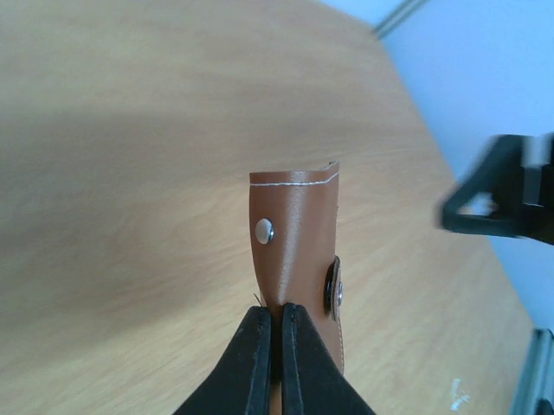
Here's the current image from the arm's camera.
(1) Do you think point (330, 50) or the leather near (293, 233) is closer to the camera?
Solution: the leather near (293, 233)
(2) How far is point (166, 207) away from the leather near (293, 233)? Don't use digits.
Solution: seven inches
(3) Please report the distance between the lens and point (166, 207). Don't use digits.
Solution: ten inches
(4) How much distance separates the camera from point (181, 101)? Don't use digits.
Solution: twelve inches
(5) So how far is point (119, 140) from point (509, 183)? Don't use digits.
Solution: ten inches
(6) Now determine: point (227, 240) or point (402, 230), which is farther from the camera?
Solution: point (402, 230)
